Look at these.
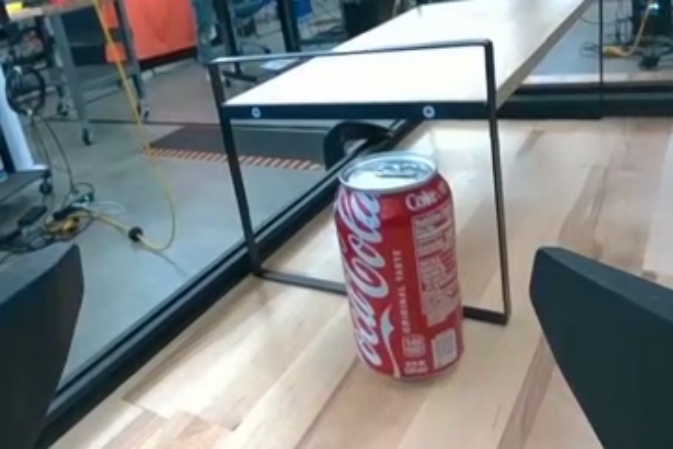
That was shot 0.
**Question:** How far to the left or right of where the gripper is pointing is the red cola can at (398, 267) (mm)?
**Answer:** 65 right

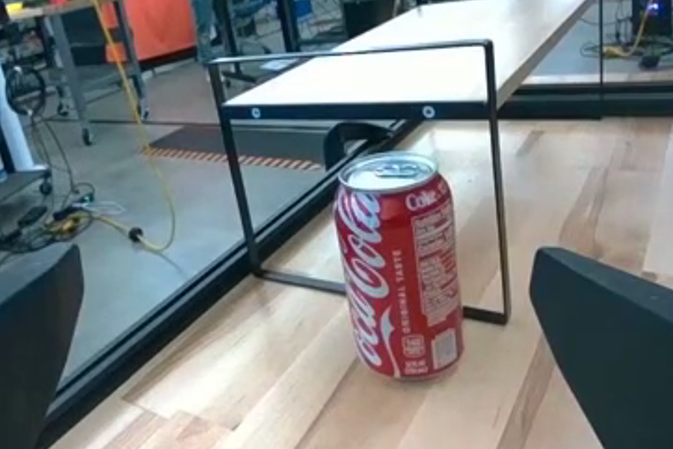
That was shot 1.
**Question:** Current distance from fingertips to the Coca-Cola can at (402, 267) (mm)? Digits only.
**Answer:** 220

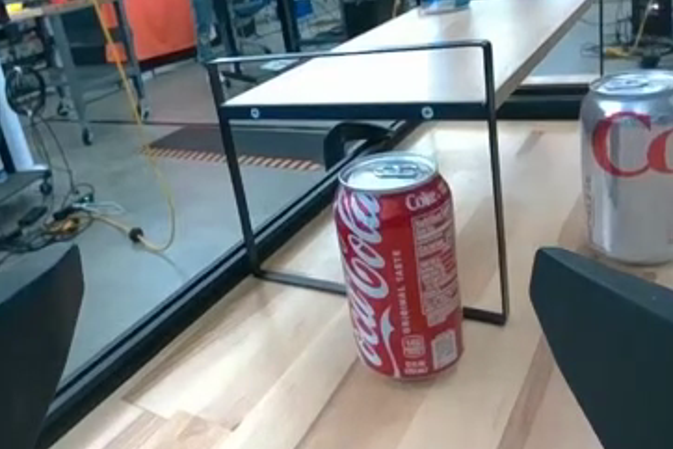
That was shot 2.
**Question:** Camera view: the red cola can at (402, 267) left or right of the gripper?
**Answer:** right

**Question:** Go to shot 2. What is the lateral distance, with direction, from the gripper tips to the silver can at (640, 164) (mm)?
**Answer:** 233 right

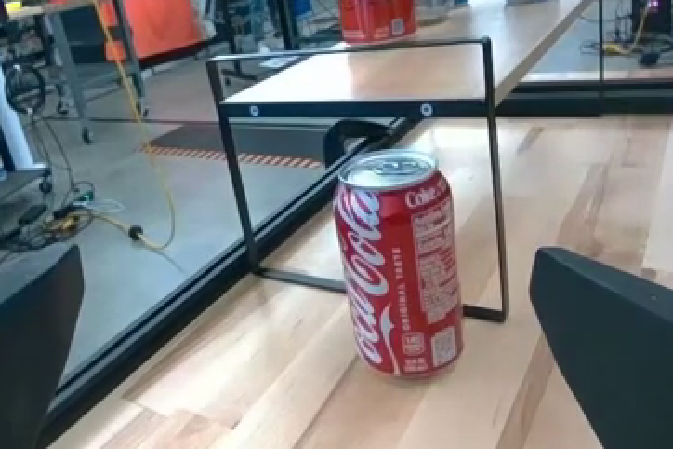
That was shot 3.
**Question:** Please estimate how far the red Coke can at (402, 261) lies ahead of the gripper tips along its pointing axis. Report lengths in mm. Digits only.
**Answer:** 183

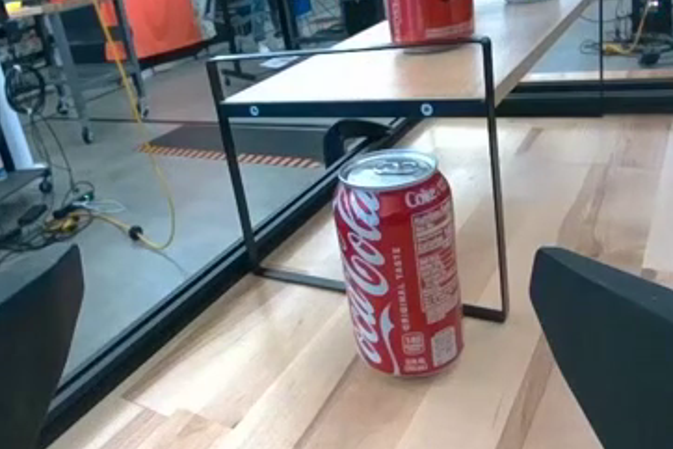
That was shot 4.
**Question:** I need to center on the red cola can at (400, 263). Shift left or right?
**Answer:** right

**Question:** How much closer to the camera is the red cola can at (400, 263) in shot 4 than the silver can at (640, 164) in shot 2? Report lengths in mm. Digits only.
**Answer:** 62

